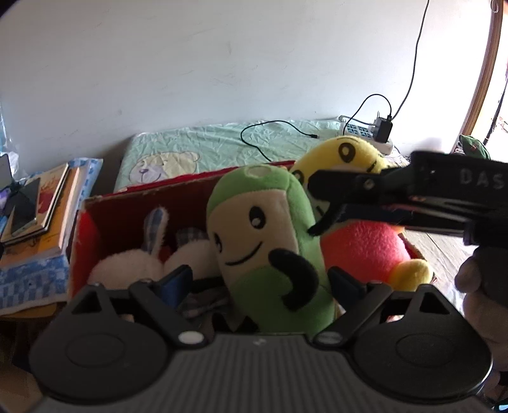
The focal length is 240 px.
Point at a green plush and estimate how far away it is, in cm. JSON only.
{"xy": [260, 217], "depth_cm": 14.1}
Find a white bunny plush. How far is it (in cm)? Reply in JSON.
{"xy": [117, 271], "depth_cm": 14.5}
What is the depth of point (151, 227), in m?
0.202
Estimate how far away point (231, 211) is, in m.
0.147
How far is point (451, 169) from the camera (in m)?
0.065
